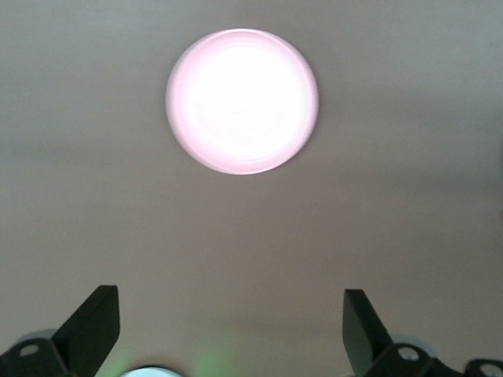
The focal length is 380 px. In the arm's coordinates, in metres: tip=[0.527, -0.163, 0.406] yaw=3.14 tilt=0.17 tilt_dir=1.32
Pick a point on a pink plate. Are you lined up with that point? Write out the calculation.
Pink plate: pixel (244, 102)
Spot straight below the gripper: (259, 138)
Offset right in the image ≈ -0.021 m
Offset up in the image ≈ 0.053 m
Image right, in the arm's axes = (cos(yaw), sin(yaw)) = (cos(3.14), sin(3.14)) = (-1.000, 0.002)
Image up, in the arm's axes = (-sin(yaw), cos(yaw)) = (-0.002, -1.000)
Move = offset right × image right + offset up × image up = -0.021 × (-1.000, 0.002) + 0.053 × (-0.002, -1.000) = (0.021, -0.053) m
New position = tip + move = (0.527, -0.163) + (0.021, -0.053) = (0.548, -0.216) m
Length of the move = √(0.021² + (-0.053)²) = 0.057 m
Lined up (within 0.02 m)? 0.057 ≥ 0.02, so no
